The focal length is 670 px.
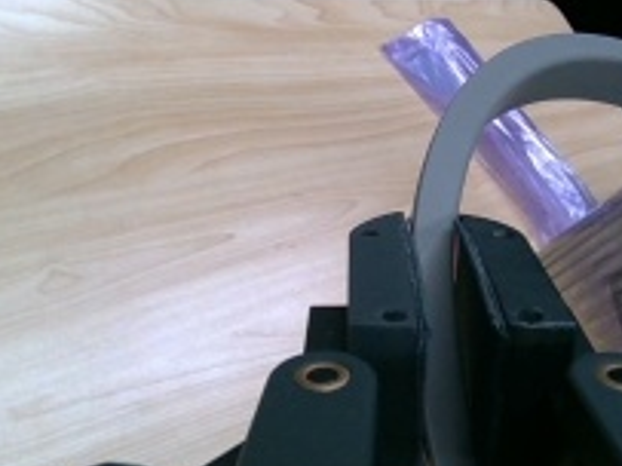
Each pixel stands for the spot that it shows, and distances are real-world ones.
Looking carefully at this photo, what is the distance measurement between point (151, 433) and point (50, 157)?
0.161m

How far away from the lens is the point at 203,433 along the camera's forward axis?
1.132 ft

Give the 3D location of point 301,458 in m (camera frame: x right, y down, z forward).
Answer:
(-0.001, 0.021, 0.061)

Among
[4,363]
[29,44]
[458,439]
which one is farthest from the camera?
[29,44]

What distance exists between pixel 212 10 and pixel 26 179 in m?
0.197

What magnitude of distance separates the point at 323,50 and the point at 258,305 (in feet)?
0.751

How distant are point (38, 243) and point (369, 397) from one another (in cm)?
32.2

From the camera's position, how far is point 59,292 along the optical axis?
348 mm

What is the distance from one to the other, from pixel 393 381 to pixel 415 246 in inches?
1.27

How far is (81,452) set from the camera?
0.318 meters

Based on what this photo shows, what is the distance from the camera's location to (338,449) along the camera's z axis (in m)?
0.061

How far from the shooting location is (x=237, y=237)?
1.339 ft

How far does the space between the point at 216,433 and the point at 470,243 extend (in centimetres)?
28.0

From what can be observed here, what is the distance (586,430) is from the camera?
0.216ft

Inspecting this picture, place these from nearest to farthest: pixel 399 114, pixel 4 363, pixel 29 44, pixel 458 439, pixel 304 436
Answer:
pixel 304 436, pixel 458 439, pixel 4 363, pixel 29 44, pixel 399 114

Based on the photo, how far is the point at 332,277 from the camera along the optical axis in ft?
1.392

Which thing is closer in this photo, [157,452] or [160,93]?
[157,452]

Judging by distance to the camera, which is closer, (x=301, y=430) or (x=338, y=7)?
(x=301, y=430)

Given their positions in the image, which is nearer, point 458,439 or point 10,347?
point 458,439

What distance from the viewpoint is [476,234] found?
0.102 meters

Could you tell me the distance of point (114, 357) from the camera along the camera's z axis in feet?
1.131

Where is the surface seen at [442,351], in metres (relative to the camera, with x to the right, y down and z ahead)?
(0.019, 0.017, 0.096)

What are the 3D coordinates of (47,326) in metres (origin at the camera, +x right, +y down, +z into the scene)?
(-0.128, 0.046, 0.338)
